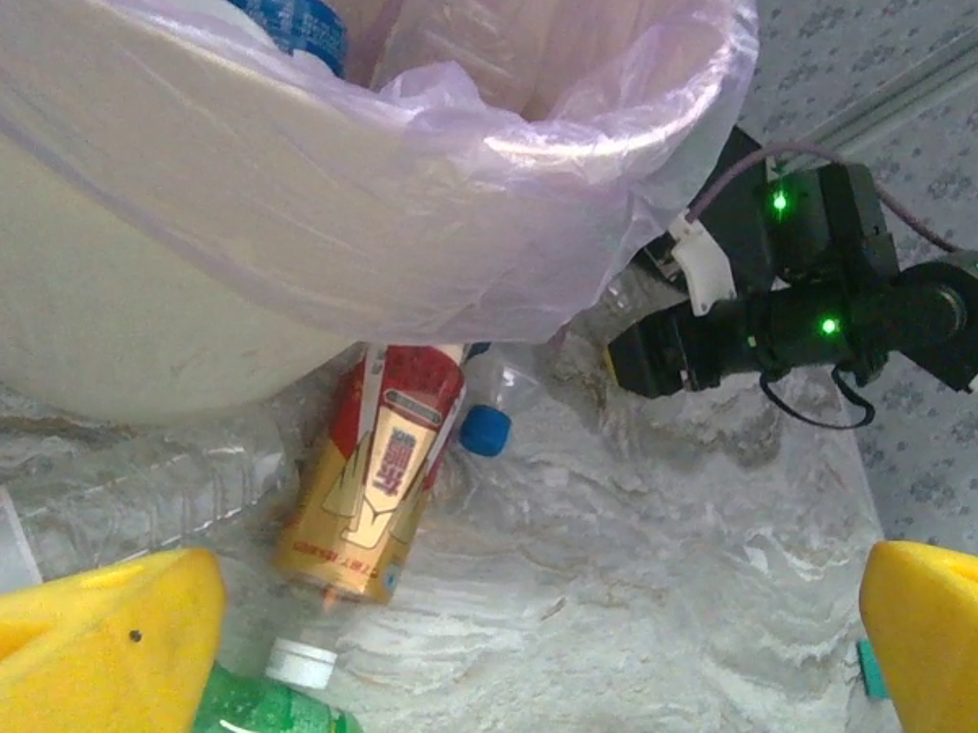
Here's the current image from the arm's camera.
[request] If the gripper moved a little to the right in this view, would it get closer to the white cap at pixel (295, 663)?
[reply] no
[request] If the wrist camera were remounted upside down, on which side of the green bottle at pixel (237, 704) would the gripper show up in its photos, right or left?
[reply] left
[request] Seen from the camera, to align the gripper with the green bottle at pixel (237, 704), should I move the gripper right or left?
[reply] left
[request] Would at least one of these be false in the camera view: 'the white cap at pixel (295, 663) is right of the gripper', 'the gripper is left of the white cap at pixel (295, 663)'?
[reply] yes
